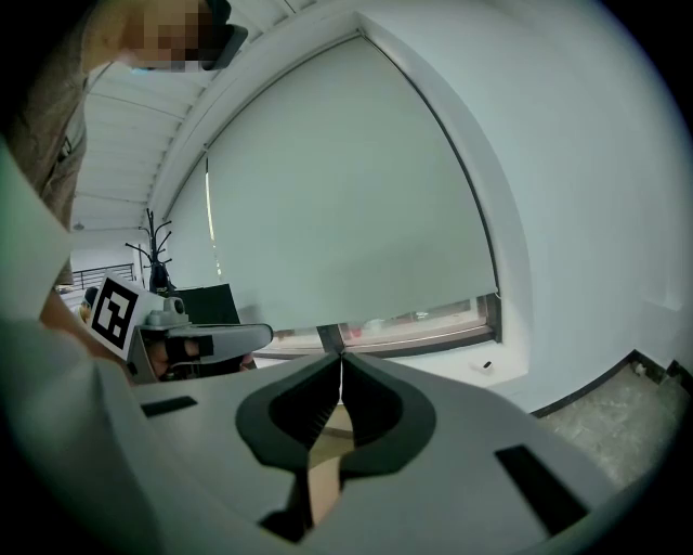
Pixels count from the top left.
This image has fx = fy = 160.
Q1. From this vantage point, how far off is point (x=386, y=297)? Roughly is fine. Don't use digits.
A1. Seven hundred twenty millimetres

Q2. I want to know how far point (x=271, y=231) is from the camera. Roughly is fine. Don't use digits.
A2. Nine hundred millimetres

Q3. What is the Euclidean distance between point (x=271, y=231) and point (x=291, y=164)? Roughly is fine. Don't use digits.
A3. Four hundred six millimetres

